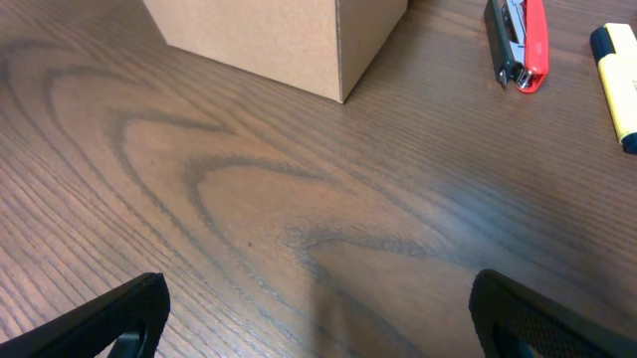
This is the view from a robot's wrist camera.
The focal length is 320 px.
* **camera proximity the spot at pixel (128, 74) vs the spot at pixel (463, 342):** The spot at pixel (463, 342)
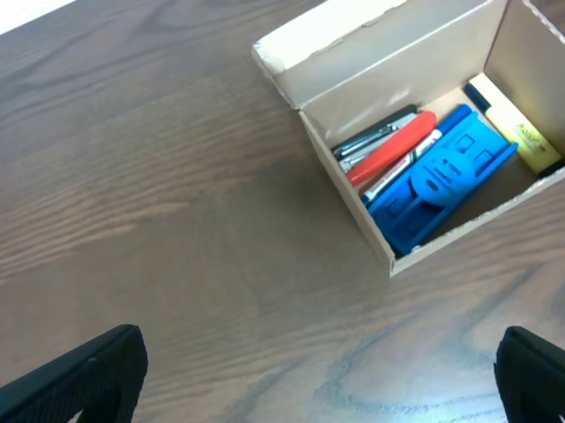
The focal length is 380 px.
* **camera proximity the spot at pixel (8, 202) vs the spot at pixel (313, 20):** The spot at pixel (313, 20)
